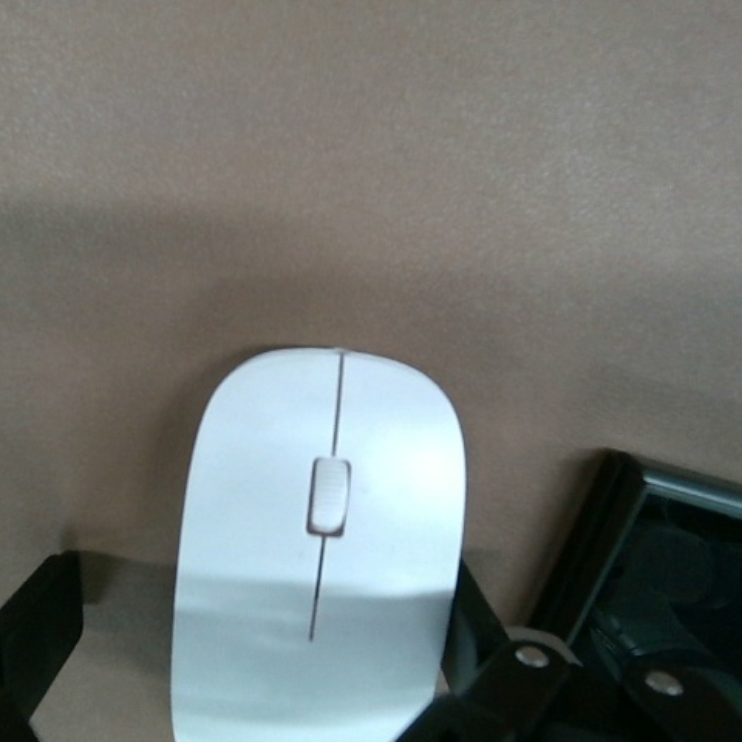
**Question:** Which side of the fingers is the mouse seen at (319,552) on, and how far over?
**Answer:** Close to 1.5 centimetres to the right.

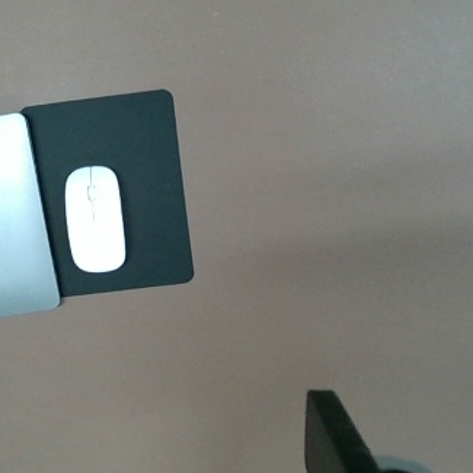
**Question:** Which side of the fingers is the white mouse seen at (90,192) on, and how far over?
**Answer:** Close to 7.7 centimetres to the left.

